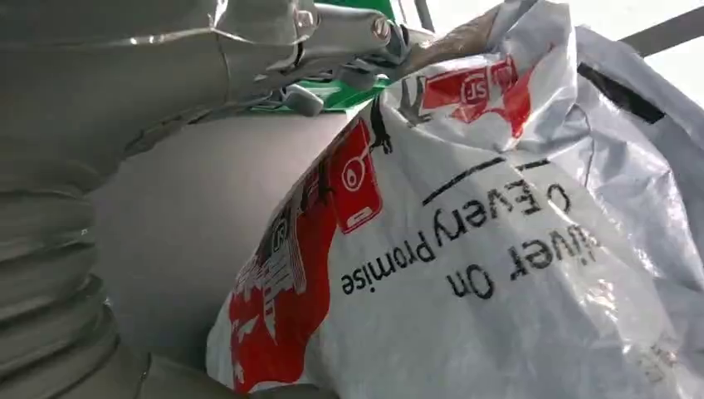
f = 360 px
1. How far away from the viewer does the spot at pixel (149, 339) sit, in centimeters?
About 22.8 centimetres.
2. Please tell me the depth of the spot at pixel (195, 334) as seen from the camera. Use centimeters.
About 25.4 centimetres.
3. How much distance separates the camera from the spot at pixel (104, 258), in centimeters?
About 21.9 centimetres.
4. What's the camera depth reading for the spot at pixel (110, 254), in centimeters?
About 22.3 centimetres.
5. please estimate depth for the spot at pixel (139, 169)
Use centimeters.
About 25.1 centimetres.
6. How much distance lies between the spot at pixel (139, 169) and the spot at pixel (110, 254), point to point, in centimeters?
About 6.3 centimetres.
